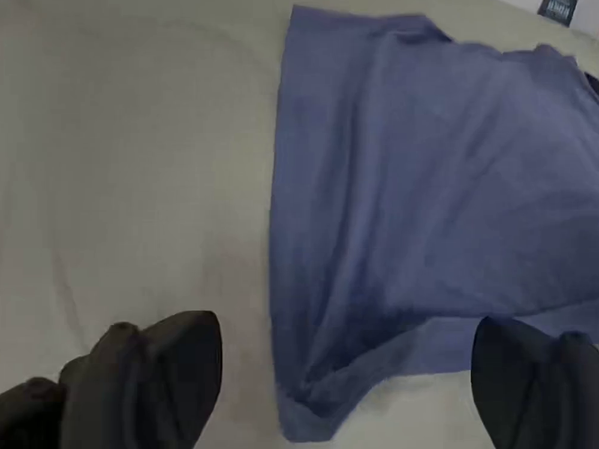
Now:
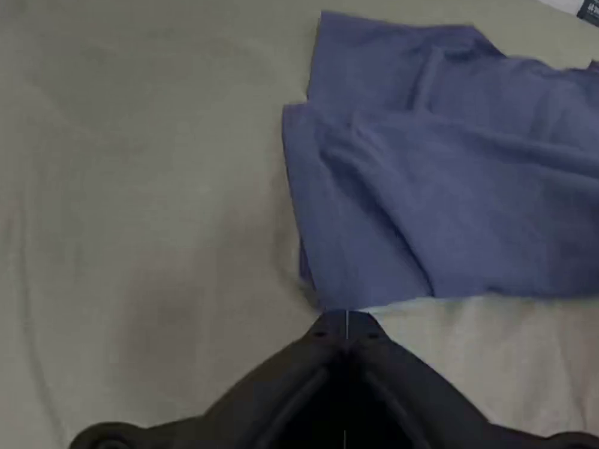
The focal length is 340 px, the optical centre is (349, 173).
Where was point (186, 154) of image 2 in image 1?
[182, 107]
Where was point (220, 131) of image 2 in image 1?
[209, 92]
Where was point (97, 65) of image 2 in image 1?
[103, 47]
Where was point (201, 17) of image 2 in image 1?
[190, 12]
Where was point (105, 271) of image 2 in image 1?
[117, 188]
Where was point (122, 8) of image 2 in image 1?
[120, 4]
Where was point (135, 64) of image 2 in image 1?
[136, 46]
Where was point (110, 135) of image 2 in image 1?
[119, 96]
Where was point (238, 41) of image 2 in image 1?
[222, 29]
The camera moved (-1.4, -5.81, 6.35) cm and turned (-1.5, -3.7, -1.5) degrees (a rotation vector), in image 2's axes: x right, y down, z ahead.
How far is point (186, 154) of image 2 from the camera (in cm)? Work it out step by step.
Same point in image 1: (182, 107)
Lens distortion: too large to triangulate
Depth ≈ 23.0 cm
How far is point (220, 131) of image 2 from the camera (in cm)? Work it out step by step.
Same point in image 1: (209, 92)
Lens distortion: too large to triangulate
Depth ≈ 25.1 cm
